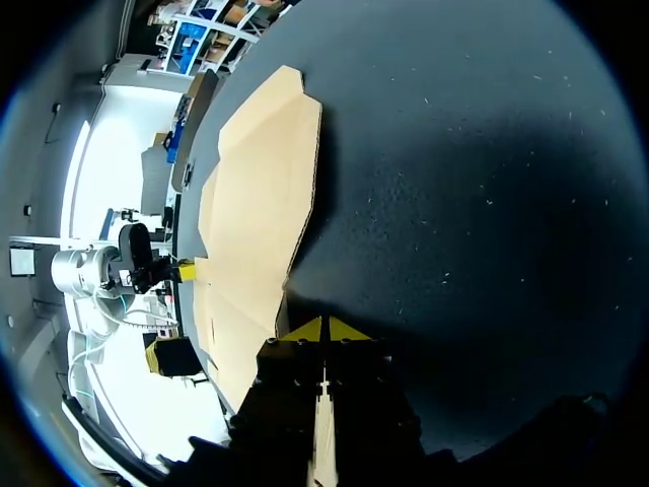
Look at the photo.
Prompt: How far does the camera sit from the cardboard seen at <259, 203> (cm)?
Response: 15.3cm

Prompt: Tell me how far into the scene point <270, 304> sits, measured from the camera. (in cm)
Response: 14.1cm

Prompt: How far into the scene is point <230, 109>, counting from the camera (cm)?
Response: 27.3cm

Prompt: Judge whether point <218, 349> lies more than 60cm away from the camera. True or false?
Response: False

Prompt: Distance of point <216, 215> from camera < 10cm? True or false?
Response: False

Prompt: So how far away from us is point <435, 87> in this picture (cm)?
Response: 6.3cm

